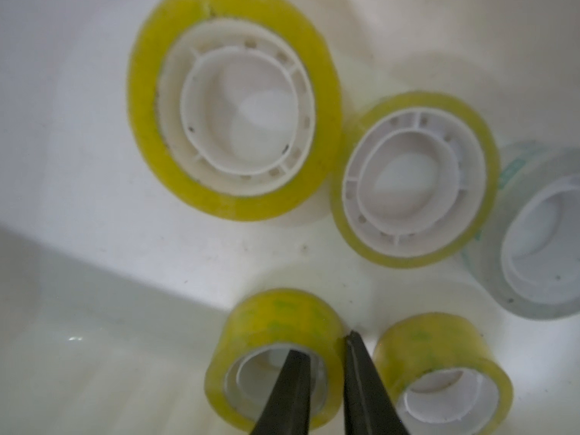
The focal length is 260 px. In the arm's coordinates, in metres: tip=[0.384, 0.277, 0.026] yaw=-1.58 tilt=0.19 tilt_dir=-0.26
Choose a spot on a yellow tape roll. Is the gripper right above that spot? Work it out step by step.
Yellow tape roll: pixel (280, 321)
Where the gripper would land: (325, 347)
Error right in the image ≈ -0.015 m
Error up in the image ≈ 0.020 m
Image right, in the arm's axes = (cos(yaw), sin(yaw)) = (cos(-1.58), sin(-1.58)) = (-0.009, -1.000)
Image up, in the arm's axes = (-sin(yaw), cos(yaw)) = (1.000, -0.009)
Move = error right × image right + error up × image up = -0.015 × (-0.009, -1.000) + 0.020 × (1.000, -0.009) = (0.020, 0.015) m
Target = tip + move = (0.384, 0.277) + (0.020, 0.015) = (0.404, 0.292) m
Length of the move = √(0.020² + 0.015²) = 0.025 m
Lined up (within 0.02 m)? 0.025 ≥ 0.02, so no
